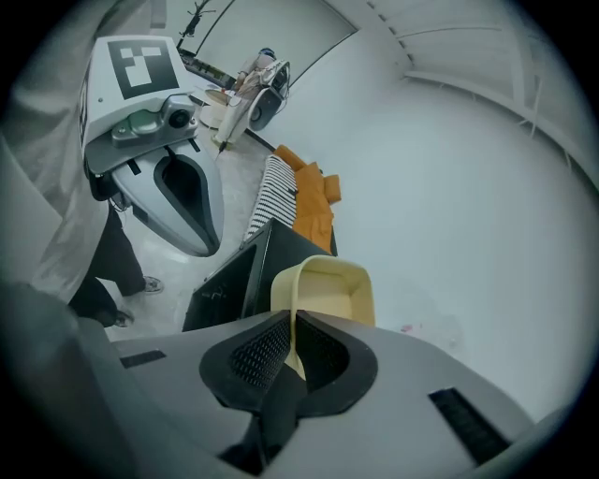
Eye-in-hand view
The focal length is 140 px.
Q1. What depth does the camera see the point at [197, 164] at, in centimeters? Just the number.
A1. 11.3

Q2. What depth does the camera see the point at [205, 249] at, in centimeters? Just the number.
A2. 11.7

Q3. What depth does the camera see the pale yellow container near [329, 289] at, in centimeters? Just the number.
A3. 16.9

